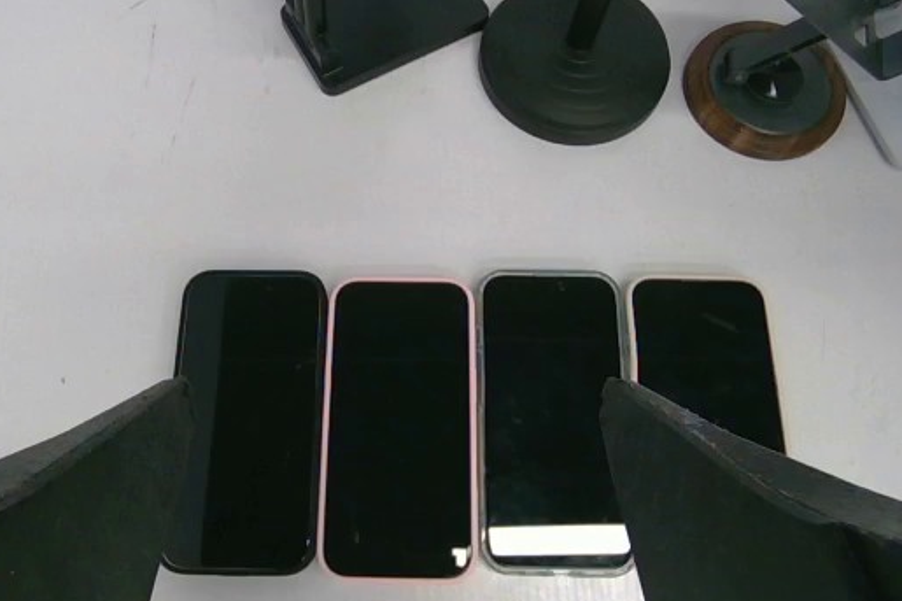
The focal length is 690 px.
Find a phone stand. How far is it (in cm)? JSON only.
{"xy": [577, 60], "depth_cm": 39.5}
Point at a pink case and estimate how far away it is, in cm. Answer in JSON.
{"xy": [389, 279], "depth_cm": 36.4}
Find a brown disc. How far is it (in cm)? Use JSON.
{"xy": [724, 128], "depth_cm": 39.3}
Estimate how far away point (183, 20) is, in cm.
42.9
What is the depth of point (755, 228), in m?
0.381
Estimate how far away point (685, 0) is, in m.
0.429
